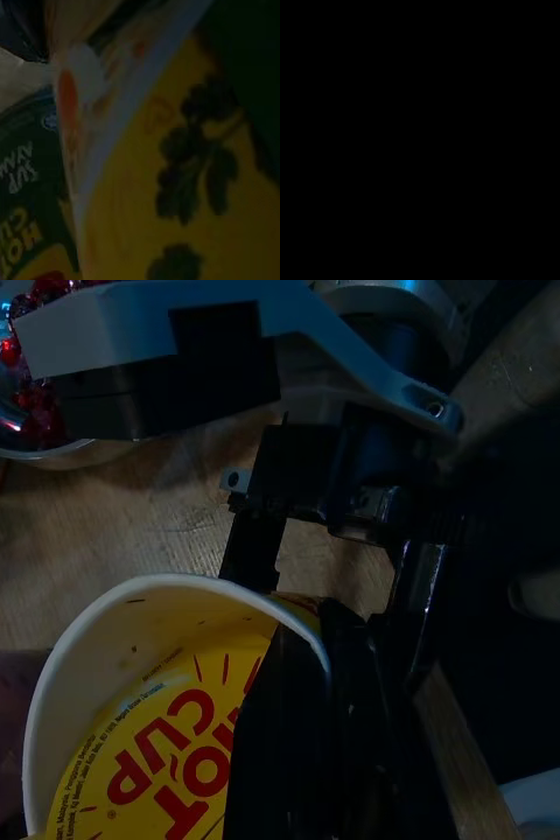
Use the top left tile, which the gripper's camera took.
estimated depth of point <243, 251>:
0.05 m
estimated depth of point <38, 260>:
0.20 m
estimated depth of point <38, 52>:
0.09 m
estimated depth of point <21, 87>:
0.23 m
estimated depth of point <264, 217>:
0.05 m
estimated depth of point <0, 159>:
0.22 m
